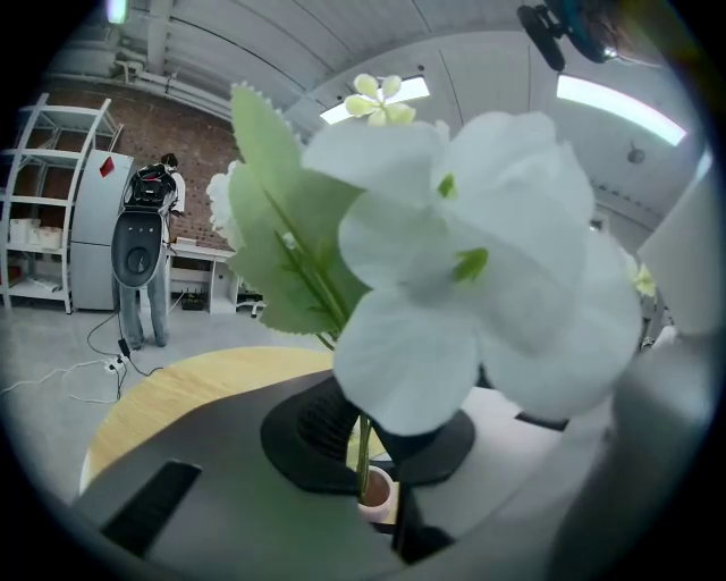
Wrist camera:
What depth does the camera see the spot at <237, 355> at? The camera is 32.3 cm from the spot at <237, 355>.
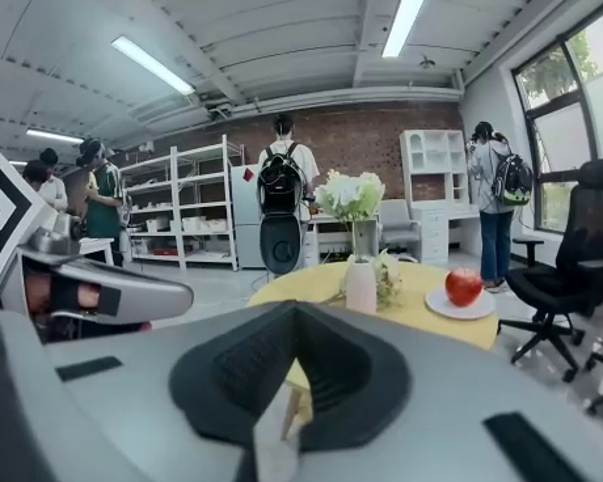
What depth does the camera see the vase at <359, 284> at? The camera is 35.6 cm from the vase at <359, 284>.
